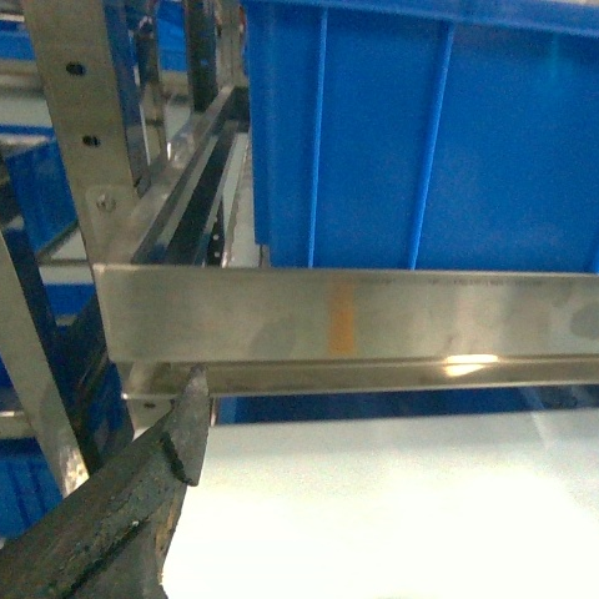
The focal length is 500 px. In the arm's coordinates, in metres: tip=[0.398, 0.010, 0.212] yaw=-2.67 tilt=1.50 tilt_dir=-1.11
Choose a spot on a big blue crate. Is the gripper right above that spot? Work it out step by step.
Big blue crate: pixel (478, 139)
Spot straight below the gripper: below the picture
Offset right in the picture ~ 0.061 m
Offset up in the picture ~ 0.225 m
Picture right, in the arm's axes = (cos(yaw), sin(yaw)) = (cos(-2.67), sin(-2.67)) = (-0.891, -0.454)
Picture up, in the arm's axes = (-sin(yaw), cos(yaw)) = (0.454, -0.891)
Move = offset right * picture right + offset up * picture up = 0.061 * (-0.891, -0.454) + 0.225 * (0.454, -0.891) = (0.048, -0.228) m
Target = tip + move = (0.398, 0.010) + (0.048, -0.228) = (0.446, -0.218) m
Distance to move = sqrt(0.048**2 + (-0.228)**2) = 0.233 m
Lined up (within 0.02 m)? 0.233 >= 0.02, so no
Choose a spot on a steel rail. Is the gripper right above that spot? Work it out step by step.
Steel rail: pixel (453, 323)
Spot straight below the gripper: below the picture
Offset right in the picture ~ 0.066 m
Offset up in the picture ~ 0.207 m
Picture right, in the arm's axes = (cos(yaw), sin(yaw)) = (cos(-2.67), sin(-2.67)) = (-0.891, -0.454)
Picture up, in the arm's axes = (-sin(yaw), cos(yaw)) = (0.454, -0.891)
Move = offset right * picture right + offset up * picture up = 0.066 * (-0.891, -0.454) + 0.207 * (0.454, -0.891) = (0.035, -0.214) m
Target = tip + move = (0.398, 0.010) + (0.035, -0.214) = (0.433, -0.204) m
Distance to move = sqrt(0.035**2 + (-0.214)**2) = 0.217 m
Lined up (within 0.02 m)? 0.217 >= 0.02, so no
